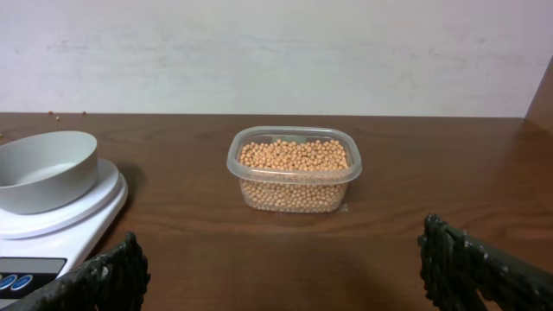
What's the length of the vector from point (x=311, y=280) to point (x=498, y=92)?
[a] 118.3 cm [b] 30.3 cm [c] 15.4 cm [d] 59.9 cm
d
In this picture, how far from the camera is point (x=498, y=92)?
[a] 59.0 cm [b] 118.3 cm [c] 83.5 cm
a
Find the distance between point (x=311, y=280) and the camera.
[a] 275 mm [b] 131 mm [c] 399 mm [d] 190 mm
a
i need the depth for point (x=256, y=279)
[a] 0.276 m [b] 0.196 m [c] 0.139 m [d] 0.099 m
a
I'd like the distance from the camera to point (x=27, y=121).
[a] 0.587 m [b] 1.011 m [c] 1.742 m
a
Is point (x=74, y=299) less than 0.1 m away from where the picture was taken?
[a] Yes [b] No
a
